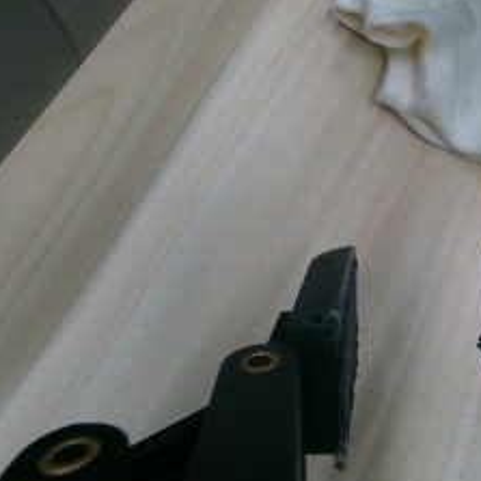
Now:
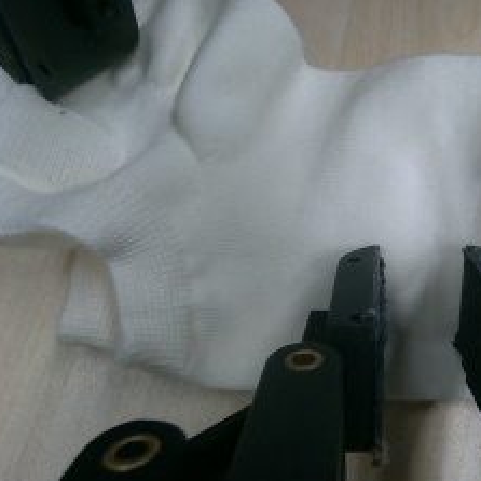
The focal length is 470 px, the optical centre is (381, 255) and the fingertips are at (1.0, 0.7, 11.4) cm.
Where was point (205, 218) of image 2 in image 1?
[475, 53]
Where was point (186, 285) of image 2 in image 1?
[457, 83]
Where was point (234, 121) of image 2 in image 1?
out of view
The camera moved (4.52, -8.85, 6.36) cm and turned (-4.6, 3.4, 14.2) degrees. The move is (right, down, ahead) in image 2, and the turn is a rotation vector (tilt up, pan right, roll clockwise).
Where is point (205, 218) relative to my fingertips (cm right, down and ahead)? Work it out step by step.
Match in image 1: (475, 53)
Lens distortion: small
Corrected for the turn = (475, 53) rotated by (4.6, -3.4, -14.2) degrees = (391, -6)
Shift in y = -6 − 218 = -224 px
Pixels from centre = -6 − 255 = -261 px
Depth = (focal length × move down − pixels from centre × move ahead) ÷ shift = (470 × (-8.85) − (-261) × 6.36) ÷ (-224) = (-4159.5 − (-1659.96)) ÷ (-224) = -2499.54 ÷ (-224) = 11.2 cm
Right of the camera = (x − centre x) × depth ÷ focal length = (205 − 381) × 11.2 ÷ 470 = -4.2 cm
Down from the camera = (y − centre y) × depth ÷ focal length = (218 − 255) × 11.2 ÷ 470 = -0.9 cm
Offset = (right, down, depth) − fingertips = (-4.2, -0.9, 11.2) − (1.0, 0.7, 11.4) = (-5.2, -1.6, -0.2) cm
If I closed now, would that point be between the fingertips? no
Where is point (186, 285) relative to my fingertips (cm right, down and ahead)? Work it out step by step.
Match in image 1: (457, 83)
Lens distortion: small
Corrected for the turn = (457, 83) rotated by (4.6, -3.4, -14.2) degrees = (381, 30)
Shift in y = 30 − 285 = -255 px
Pixels from centre = 30 − 255 = -225 px
Depth = (focal length × move down − pixels from centre × move ahead) ÷ shift = (470 × (-8.85) − (-225) × 6.36) ÷ (-255) = (-4159.5 − (-1431)) ÷ (-255) = -2728.5 ÷ (-255) = 10.7 cm
Right of the camera = (x − centre x) × depth ÷ focal length = (186 − 381) × 10.7 ÷ 470 = -4.4 cm
Down from the camera = (y − centre y) × depth ÷ focal length = (285 − 255) × 10.7 ÷ 470 = 0.7 cm
Offset = (right, down, depth) − fingertips = (-4.4, 0.7, 10.7) − (1.0, 0.7, 11.4) = (-5.4, 0.0, -0.7) cm
If I closed now, would that point be between the fingertips? no
